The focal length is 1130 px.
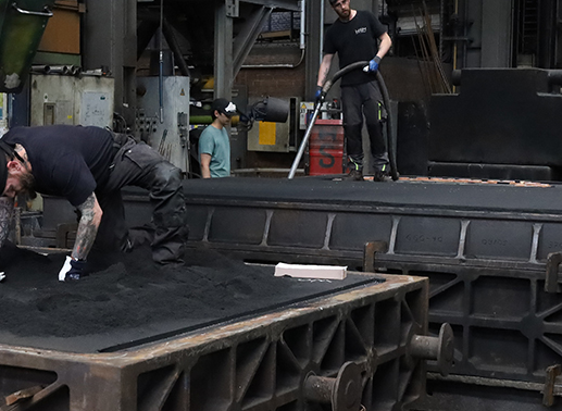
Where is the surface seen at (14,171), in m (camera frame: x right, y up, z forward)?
(-1.14, 0.15, 4.80)

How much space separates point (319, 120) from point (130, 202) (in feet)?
27.6

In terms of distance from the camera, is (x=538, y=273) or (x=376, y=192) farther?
(x=376, y=192)

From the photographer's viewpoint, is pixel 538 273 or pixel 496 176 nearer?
pixel 538 273

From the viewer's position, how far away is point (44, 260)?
5180mm

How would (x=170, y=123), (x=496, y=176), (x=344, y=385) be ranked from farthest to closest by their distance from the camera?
(x=170, y=123)
(x=496, y=176)
(x=344, y=385)

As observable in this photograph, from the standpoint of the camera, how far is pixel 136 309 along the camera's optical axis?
397 centimetres

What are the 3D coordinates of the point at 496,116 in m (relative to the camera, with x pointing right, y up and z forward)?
(1.89, 0.78, 10.15)

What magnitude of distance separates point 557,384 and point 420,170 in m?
5.97

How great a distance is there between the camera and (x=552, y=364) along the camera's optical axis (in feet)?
20.3

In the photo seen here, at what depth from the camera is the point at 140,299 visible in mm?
4132

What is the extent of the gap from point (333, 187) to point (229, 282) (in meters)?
3.51

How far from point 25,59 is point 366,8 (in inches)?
467

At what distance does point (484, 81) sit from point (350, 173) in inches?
55.6

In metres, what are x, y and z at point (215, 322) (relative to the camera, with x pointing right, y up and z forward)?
(-0.23, -0.41, 3.95)

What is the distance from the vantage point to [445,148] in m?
10.4

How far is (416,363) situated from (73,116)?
20.9 feet

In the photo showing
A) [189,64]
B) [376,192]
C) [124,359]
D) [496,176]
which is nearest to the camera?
[124,359]

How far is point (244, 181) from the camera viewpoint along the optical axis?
28.0 feet

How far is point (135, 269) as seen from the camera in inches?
194

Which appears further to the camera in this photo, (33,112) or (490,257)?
(33,112)

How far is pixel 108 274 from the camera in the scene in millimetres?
4556

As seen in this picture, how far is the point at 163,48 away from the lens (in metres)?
13.6
